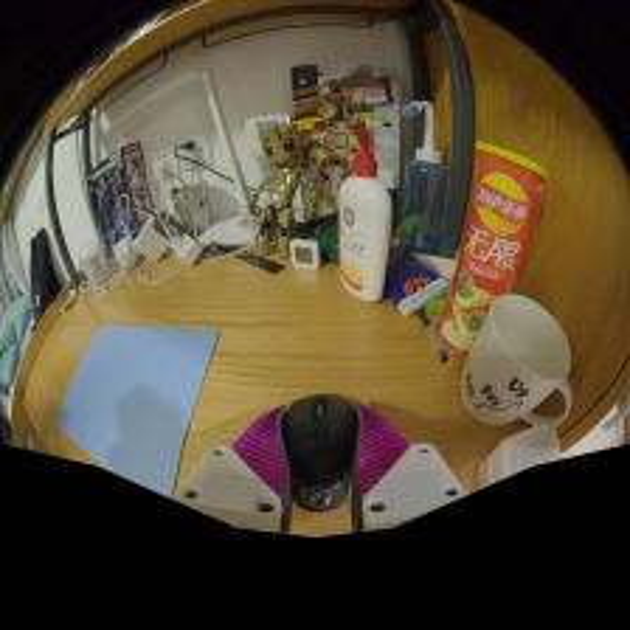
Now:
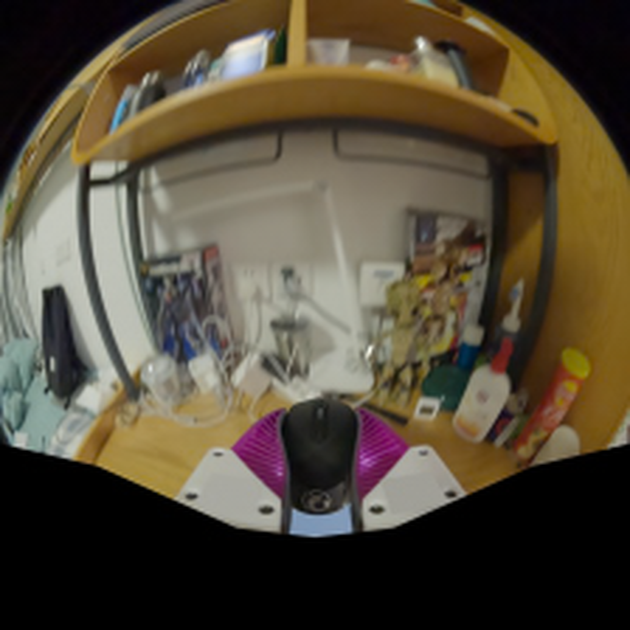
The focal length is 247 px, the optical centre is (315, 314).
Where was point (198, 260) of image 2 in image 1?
[119, 156]
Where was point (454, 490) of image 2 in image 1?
on the gripper
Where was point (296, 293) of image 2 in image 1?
[194, 162]
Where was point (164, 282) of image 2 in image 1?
[99, 182]
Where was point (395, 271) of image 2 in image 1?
[278, 120]
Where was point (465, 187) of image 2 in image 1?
[371, 48]
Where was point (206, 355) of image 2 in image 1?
[128, 234]
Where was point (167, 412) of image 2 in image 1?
[94, 286]
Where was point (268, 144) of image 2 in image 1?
[176, 61]
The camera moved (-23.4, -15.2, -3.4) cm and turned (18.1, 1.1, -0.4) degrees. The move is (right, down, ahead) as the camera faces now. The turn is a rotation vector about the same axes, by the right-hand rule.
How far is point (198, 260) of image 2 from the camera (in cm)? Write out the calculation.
Same point in image 1: (119, 156)
Lens distortion: too large to triangulate
Depth by eye ≈ 45.3 cm
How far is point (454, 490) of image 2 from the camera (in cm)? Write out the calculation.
Same point in image 1: it moves with the camera, so can't triangulate
Depth by eye ≈ 6.0 cm
